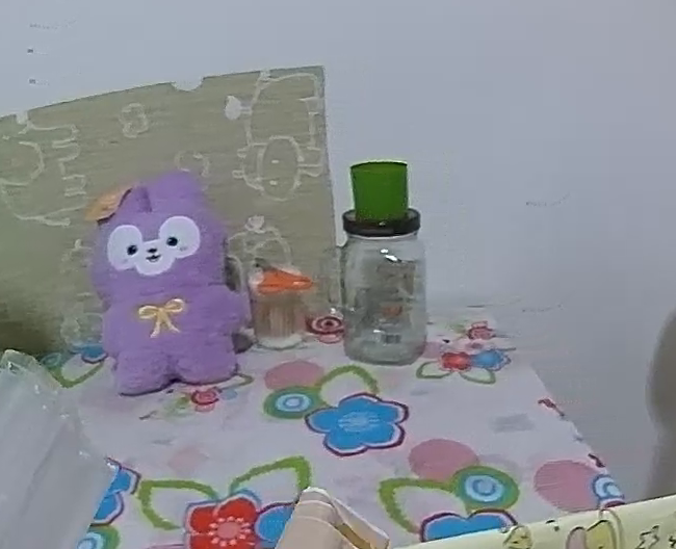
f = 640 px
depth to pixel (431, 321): 69.7 centimetres
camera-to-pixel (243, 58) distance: 64.2 centimetres
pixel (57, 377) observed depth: 62.9 centimetres
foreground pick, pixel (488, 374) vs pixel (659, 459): pixel (488, 374)
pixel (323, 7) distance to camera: 63.6 centimetres
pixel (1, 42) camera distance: 59.1 centimetres
